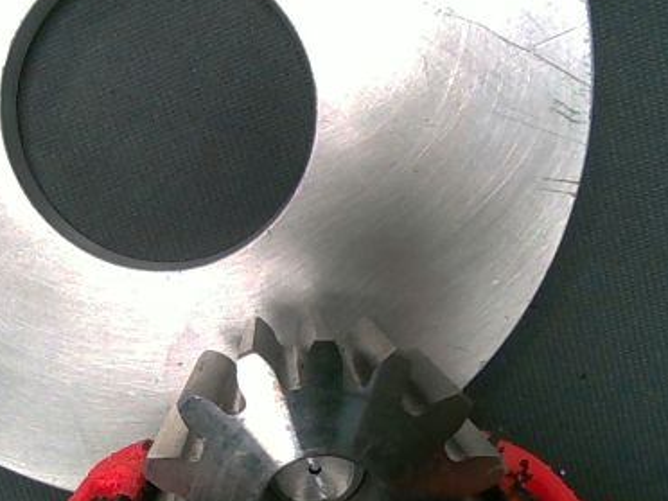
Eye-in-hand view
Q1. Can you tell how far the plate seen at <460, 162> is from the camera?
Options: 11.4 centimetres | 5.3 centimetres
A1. 11.4 centimetres

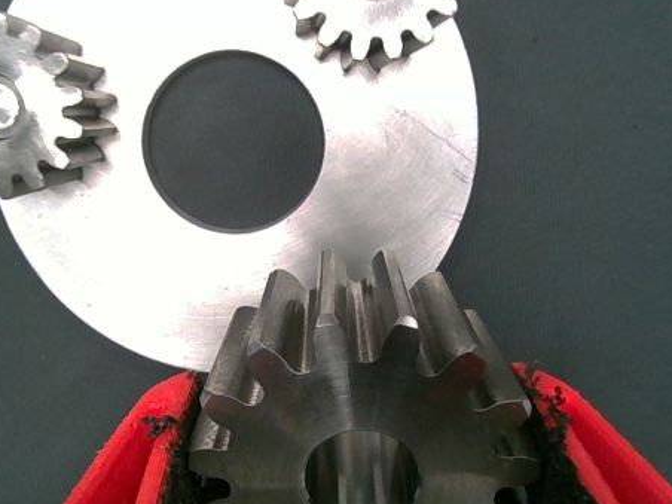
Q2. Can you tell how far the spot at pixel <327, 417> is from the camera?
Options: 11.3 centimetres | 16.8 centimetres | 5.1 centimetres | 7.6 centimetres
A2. 7.6 centimetres

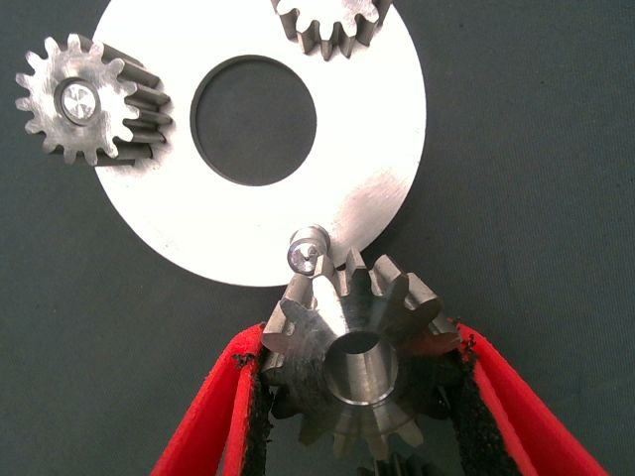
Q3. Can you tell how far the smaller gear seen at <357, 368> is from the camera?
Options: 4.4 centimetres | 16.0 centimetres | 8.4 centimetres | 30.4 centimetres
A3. 8.4 centimetres

